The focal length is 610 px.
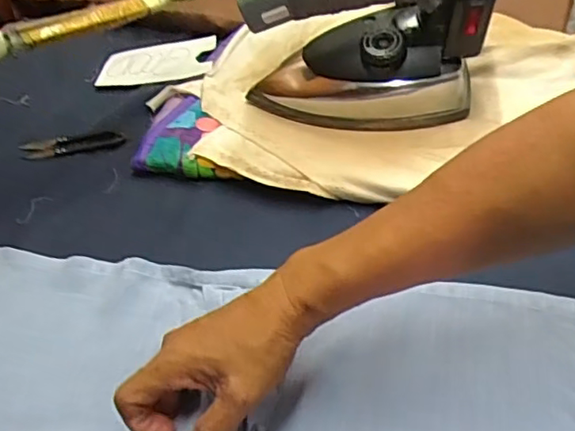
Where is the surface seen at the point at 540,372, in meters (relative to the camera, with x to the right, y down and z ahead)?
(0.162, 0.101, 0.390)

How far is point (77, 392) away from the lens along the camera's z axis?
0.411 metres

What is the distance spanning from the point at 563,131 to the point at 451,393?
17.9 centimetres

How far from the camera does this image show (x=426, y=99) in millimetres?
514

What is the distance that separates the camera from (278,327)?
1.103ft

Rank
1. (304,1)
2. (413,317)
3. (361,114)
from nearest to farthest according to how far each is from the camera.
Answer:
(413,317) < (304,1) < (361,114)

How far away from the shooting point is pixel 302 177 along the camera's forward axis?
50.3cm

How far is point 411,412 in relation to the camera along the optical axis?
0.378 m

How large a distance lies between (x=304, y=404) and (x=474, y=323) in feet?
0.429

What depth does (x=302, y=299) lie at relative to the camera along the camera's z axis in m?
0.338

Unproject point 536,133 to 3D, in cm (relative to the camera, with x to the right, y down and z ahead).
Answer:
(12.7, -4.2, 31.1)

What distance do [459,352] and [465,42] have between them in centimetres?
24.2

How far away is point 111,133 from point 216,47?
158 millimetres

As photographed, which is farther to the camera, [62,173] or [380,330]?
[62,173]

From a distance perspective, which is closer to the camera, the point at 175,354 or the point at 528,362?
the point at 175,354

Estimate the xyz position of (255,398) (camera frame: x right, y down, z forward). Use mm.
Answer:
(-17, 99, 329)

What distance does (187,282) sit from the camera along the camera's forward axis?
457 mm

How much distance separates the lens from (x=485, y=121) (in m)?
0.524

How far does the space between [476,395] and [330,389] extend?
9.2 cm

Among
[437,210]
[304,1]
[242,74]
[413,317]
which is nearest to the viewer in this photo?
[437,210]

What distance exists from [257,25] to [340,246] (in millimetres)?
230

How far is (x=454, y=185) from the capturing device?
12.76 inches

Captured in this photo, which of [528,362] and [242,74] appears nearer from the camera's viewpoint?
[528,362]
